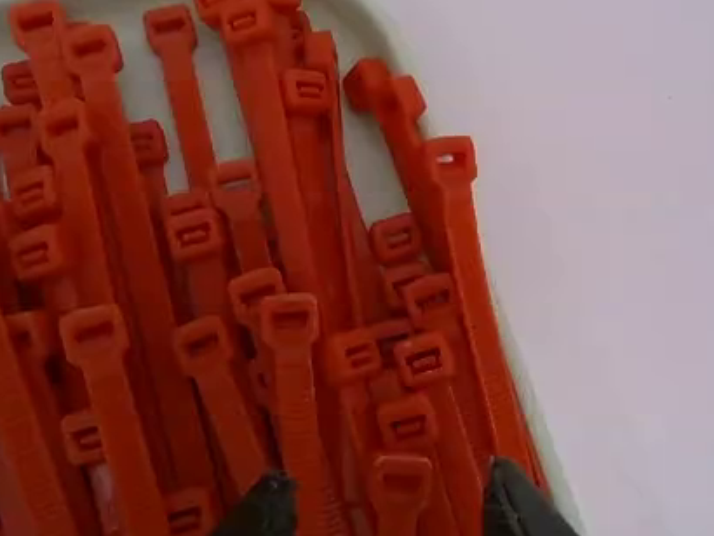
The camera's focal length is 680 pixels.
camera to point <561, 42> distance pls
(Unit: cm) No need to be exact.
15 centimetres
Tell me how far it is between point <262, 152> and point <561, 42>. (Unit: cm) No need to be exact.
7 centimetres
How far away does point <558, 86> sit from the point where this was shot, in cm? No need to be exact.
15 centimetres
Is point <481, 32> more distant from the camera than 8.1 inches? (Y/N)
N
